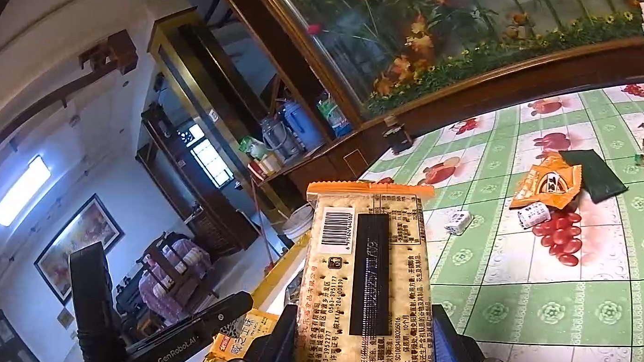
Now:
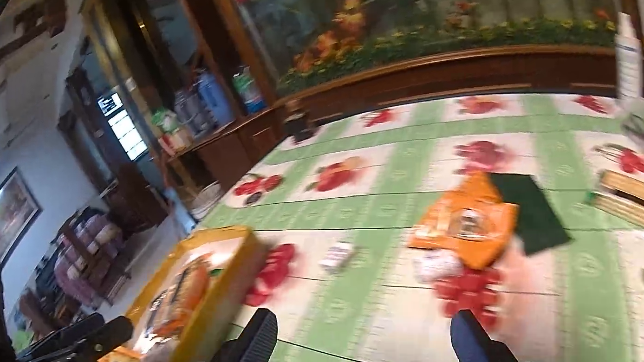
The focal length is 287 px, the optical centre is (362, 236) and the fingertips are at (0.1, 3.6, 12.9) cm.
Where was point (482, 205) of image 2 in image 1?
[559, 169]
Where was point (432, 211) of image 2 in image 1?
[525, 180]
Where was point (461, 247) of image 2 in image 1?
[549, 199]
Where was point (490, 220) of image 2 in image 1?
[567, 178]
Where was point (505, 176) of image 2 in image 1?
[574, 151]
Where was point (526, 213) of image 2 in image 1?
[592, 174]
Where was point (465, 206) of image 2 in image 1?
[549, 172]
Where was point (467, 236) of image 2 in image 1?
[552, 192]
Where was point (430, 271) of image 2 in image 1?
[529, 219]
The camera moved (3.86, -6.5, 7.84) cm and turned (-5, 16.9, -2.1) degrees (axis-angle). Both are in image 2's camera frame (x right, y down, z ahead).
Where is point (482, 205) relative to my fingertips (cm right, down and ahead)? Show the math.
Match in image 1: (559, 169)
Lens distortion: too large to triangulate
Depth by eye ≈ 21.7 cm
Right of the camera ≈ 9.7 cm
Down from the camera ≈ -2.6 cm
Offset = (right, down, depth) − fingertips = (9.7, -2.6, 21.7) − (0.1, 3.6, 12.9) = (9.6, -6.2, 8.8) cm
Would closing now pinch that exact spot? no
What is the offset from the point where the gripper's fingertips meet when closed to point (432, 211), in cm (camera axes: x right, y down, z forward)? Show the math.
Match in image 1: (525, 180)
Lens distortion: too large to triangulate
Depth by eye ≈ 24.0 cm
Right of the camera = (x − centre x) × depth ÷ focal length = (432 − 362) × 24.0 ÷ 287 = 5.9 cm
Down from the camera = (y − centre y) × depth ÷ focal length = (211 − 236) × 24.0 ÷ 287 = -2.1 cm
Offset = (right, down, depth) − fingertips = (5.9, -2.1, 24.0) − (0.1, 3.6, 12.9) = (5.8, -5.7, 11.1) cm
Would closing now pinch that exact spot? no
